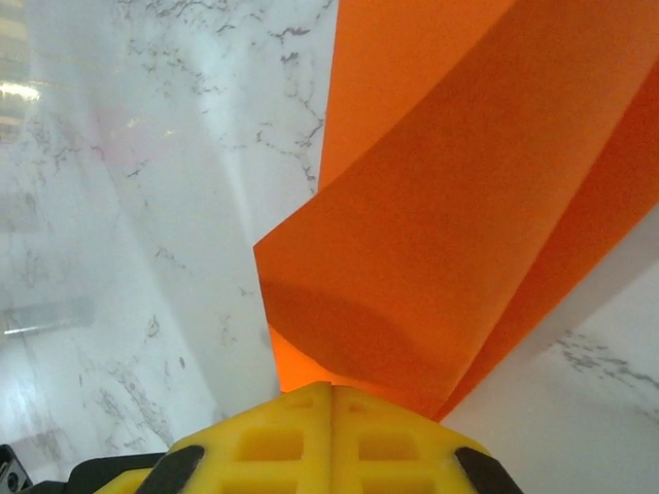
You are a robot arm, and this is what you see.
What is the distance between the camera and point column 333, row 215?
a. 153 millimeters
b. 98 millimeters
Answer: b. 98 millimeters
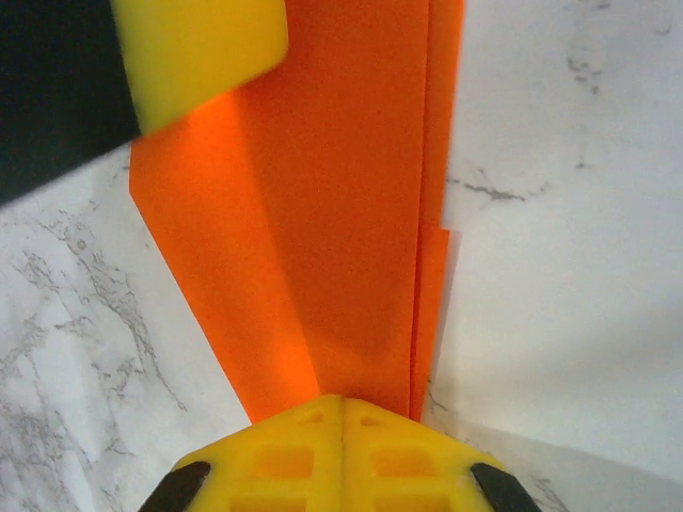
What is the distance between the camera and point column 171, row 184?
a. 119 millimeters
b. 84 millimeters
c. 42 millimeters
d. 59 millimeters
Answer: a. 119 millimeters
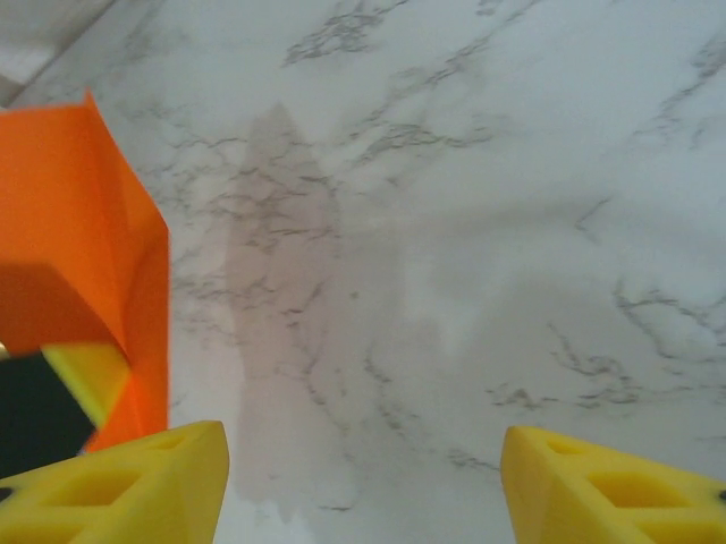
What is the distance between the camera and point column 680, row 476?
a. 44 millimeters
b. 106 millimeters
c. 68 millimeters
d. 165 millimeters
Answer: c. 68 millimeters
